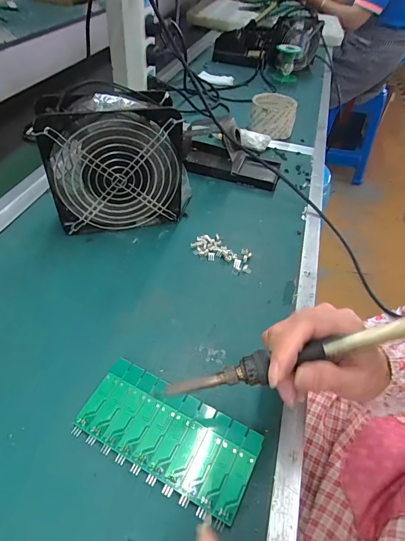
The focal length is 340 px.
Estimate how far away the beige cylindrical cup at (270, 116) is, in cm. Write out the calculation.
Endpoints: (249, 116), (296, 116)
Real size ≈ 8.9 cm
Size in the image = 296 − 249 = 47 px
Depth = focal length × real size ÷ size in the image = 340 × 8.9 ÷ 47 = 64.4 cm
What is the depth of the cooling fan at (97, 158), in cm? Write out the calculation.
Endpoints: (24, 138), (182, 138)
Real size ≈ 18.8 cm
Size in the image = 182 − 24 = 158 px
Depth = focal length × real size ÷ size in the image = 340 × 18.8 ÷ 158 = 40.5 cm
